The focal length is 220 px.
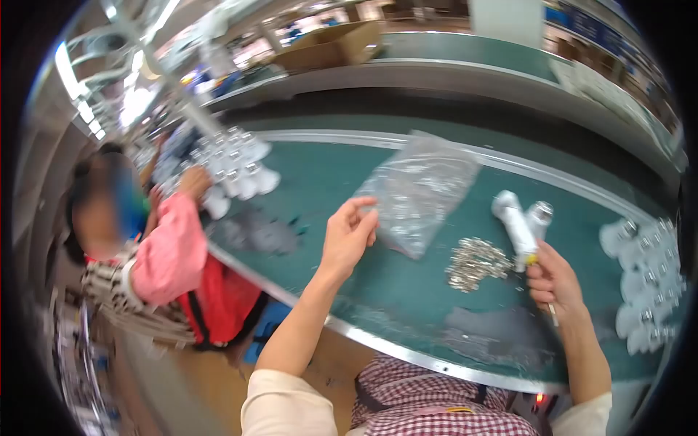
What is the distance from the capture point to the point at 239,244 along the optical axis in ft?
1.600

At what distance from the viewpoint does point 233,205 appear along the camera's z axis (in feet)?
1.856

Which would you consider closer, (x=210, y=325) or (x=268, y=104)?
(x=210, y=325)

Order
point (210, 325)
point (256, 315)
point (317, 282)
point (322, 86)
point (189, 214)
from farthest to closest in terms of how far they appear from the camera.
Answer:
point (322, 86), point (256, 315), point (210, 325), point (189, 214), point (317, 282)

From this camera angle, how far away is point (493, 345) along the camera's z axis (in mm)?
247

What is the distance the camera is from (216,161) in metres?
0.591

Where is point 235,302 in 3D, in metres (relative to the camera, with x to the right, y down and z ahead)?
(-0.367, 0.245, 0.585)

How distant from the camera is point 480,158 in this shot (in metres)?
0.365

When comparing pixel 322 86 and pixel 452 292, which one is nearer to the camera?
pixel 452 292

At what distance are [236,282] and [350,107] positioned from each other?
3.181 feet

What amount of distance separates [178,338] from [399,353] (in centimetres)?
63.1

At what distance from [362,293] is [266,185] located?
363 millimetres

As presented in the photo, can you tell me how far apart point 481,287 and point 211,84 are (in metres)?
2.117

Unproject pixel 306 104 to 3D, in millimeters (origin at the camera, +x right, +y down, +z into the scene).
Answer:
(-251, -617, 1025)

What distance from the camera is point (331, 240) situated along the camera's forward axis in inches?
11.22

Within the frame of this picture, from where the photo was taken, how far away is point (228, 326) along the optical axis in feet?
1.848

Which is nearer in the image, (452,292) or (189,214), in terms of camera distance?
(452,292)

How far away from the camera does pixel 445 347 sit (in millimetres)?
272

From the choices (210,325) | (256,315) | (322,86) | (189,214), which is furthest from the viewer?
(322,86)

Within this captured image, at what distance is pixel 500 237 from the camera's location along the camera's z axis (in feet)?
1.009

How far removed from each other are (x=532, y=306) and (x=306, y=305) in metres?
0.342

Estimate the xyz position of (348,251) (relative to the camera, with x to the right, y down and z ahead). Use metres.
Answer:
(-0.008, 0.036, 0.274)

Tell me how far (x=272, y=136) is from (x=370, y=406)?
2.292 ft
